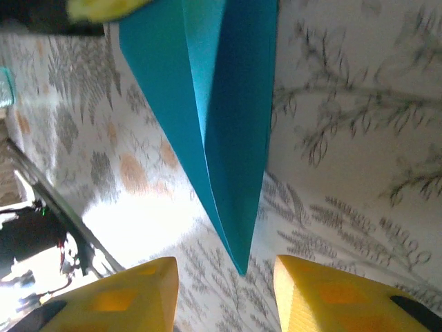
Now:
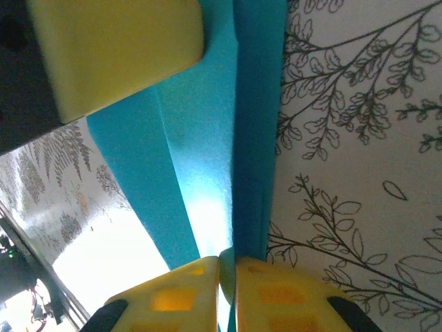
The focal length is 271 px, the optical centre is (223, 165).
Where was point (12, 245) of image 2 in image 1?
[45, 205]
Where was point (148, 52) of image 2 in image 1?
out of view
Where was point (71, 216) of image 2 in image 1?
[101, 153]
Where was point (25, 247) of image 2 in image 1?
[56, 206]
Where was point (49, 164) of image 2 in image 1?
[83, 105]
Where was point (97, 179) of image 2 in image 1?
[127, 102]
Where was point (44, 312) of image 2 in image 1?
[72, 264]
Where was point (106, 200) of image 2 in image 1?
[134, 120]
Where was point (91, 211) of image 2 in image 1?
[120, 138]
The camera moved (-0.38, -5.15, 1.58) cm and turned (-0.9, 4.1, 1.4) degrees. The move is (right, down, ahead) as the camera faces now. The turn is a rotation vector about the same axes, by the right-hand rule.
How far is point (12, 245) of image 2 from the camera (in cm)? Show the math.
In image 1: (45, 205)
Lens distortion: small
With the camera's turn undone = (45, 205) rotated by (0.9, -4.1, -1.4) degrees = (17, 207)
Parallax in y = 207 - 245 = -38 px
Pixels from centre = 207 - 165 = 42 px
Depth = (focal length * move down - pixels from centre * move ahead) / parallax = (271 * (-5.15) - 42 * 1.58) / (-38) = (-1395.65 - 66.36) / (-38) = -1462.01 / (-38) = 38.5 cm
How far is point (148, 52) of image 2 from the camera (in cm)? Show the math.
In image 1: out of view, so can't triangulate
Estimated depth: about 6.3 cm
